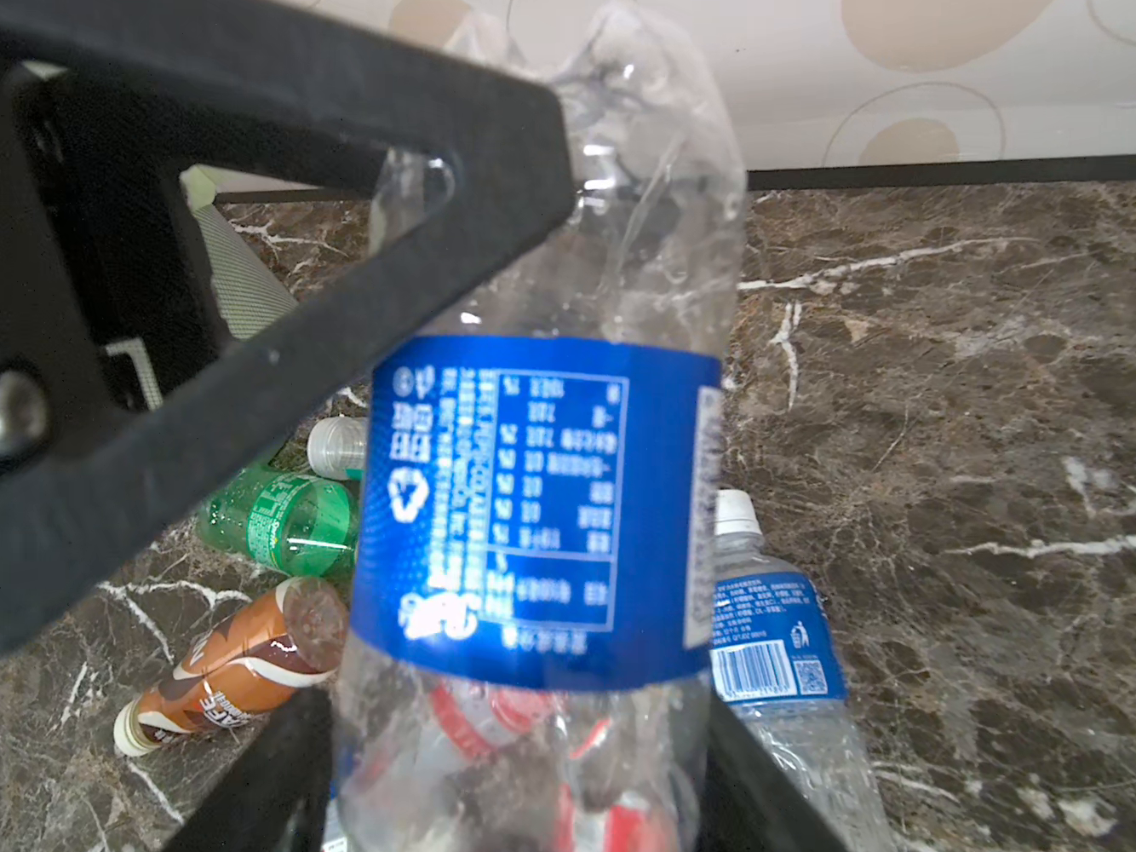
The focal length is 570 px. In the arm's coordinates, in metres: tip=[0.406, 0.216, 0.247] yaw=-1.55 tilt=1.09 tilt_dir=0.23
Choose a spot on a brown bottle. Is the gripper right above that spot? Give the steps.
Brown bottle: at (272, 652)
Where the gripper would land: (501, 714)
Error right in the image ≈ -0.202 m
Error up in the image ≈ 0.048 m
Image right, in the arm's axes = (cos(yaw), sin(yaw)) = (cos(-1.55), sin(-1.55)) = (0.021, -1.000)
Image up, in the arm's axes = (-sin(yaw), cos(yaw)) = (1.000, 0.021)
Move = error right * image right + error up * image up = -0.202 * (0.021, -1.000) + 0.048 * (1.000, 0.021) = (0.044, 0.203) m
New position = tip + move = (0.406, 0.216) + (0.044, 0.203) = (0.450, 0.419) m
Length of the move = sqrt(0.044^2 + 0.203^2) = 0.208 m
Lined up (within 0.02 m)? 0.208 >= 0.02, so no
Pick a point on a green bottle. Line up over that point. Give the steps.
Green bottle: at (283, 516)
Where the gripper would land: (501, 714)
Error right in the image ≈ -0.211 m
Error up in the image ≈ 0.122 m
Image right, in the arm's axes = (cos(yaw), sin(yaw)) = (cos(-1.55), sin(-1.55)) = (0.021, -1.000)
Image up, in the arm's axes = (-sin(yaw), cos(yaw)) = (1.000, 0.021)
Move = error right * image right + error up * image up = -0.211 * (0.021, -1.000) + 0.122 * (1.000, 0.021) = (0.118, 0.214) m
New position = tip + move = (0.406, 0.216) + (0.118, 0.214) = (0.524, 0.430) m
Length of the move = sqrt(0.118^2 + 0.214^2) = 0.244 m
Already lined up (within 0.02 m)? 0.244 >= 0.02, so no
